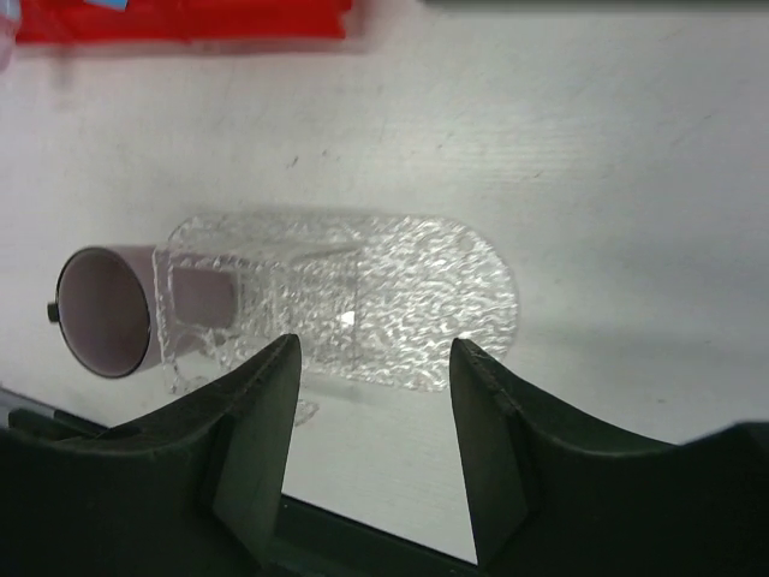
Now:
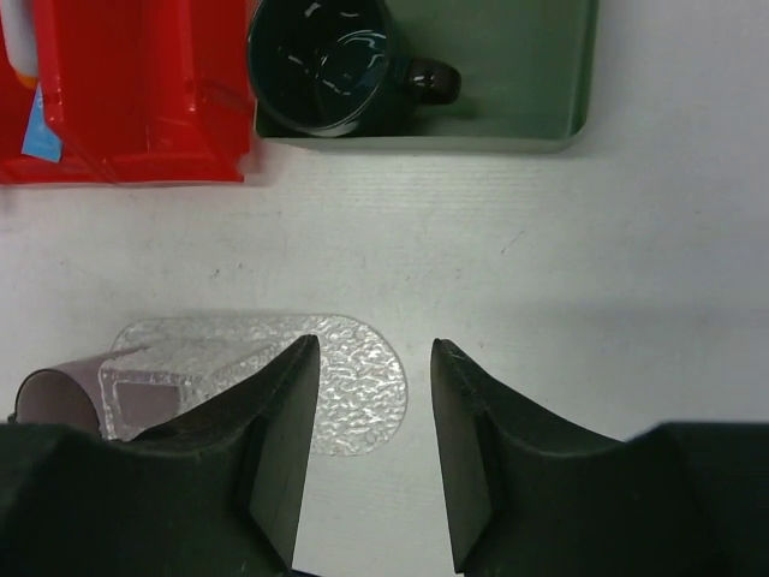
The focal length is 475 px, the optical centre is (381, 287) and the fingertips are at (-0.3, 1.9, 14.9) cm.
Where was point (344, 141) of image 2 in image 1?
out of view
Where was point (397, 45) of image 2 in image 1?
out of view
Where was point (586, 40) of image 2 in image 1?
out of view
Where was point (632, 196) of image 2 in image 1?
out of view
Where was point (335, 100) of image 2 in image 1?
out of view
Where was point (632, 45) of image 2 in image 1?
out of view
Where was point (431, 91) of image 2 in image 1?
out of view
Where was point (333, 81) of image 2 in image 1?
out of view
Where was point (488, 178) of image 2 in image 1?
[665, 46]
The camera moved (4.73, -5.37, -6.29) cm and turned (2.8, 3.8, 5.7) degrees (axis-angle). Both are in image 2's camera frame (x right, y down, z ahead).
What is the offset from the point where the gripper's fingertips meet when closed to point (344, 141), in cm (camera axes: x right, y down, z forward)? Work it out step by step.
In image 1: out of view, so can't triangulate
Depth by eye ≈ 29.6 cm
Right of the camera = (x − centre x) × depth ÷ focal length = (344 − 381) × 29.6 ÷ 475 = -2.3 cm
Down from the camera = (y − centre y) × depth ÷ focal length = (141 − 287) × 29.6 ÷ 475 = -9.1 cm
From the fingertips = (right, down, depth) − fingertips = (-2.3, -9.1, 29.6) − (-0.3, 1.9, 14.9) = (-2.0, -11.0, 14.7) cm
Between the fingers? no
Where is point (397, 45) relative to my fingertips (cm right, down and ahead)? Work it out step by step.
In image 1: out of view, so can't triangulate
Depth by eye ≈ 25.0 cm
Right of the camera = (x − centre x) × depth ÷ focal length = (397 − 381) × 25.0 ÷ 475 = 0.8 cm
Down from the camera = (y − centre y) × depth ÷ focal length = (45 − 287) × 25.0 ÷ 475 = -12.7 cm
From the fingertips = (right, down, depth) − fingertips = (0.8, -12.7, 25.0) − (-0.3, 1.9, 14.9) = (1.1, -14.6, 10.1) cm
Between the fingers? no
